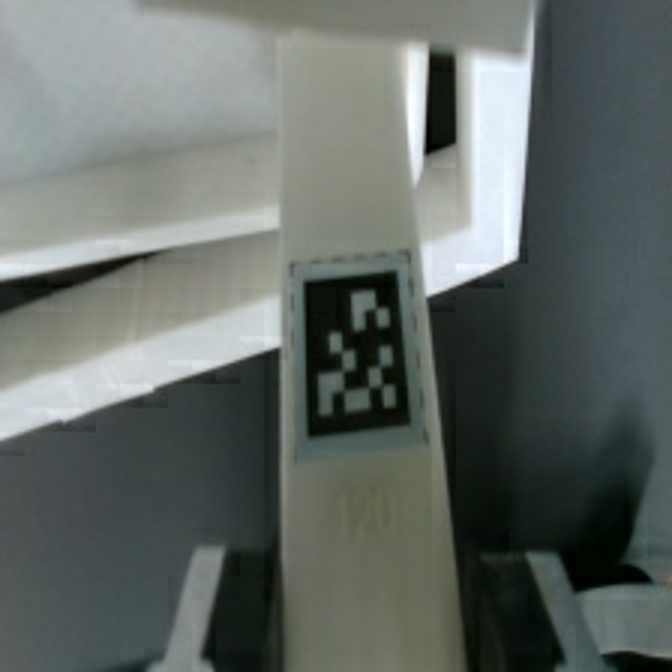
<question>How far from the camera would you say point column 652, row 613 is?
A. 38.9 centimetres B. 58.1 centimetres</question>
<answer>A</answer>
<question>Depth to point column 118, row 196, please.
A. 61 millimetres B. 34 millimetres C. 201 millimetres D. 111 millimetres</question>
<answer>C</answer>
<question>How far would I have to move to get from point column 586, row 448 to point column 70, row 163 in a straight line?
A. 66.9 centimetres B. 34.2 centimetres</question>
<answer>B</answer>
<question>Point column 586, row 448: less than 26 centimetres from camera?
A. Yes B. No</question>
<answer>B</answer>
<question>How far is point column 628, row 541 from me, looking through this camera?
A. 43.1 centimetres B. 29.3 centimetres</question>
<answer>A</answer>
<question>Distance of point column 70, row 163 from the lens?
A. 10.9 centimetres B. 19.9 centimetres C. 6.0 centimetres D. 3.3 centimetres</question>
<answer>B</answer>
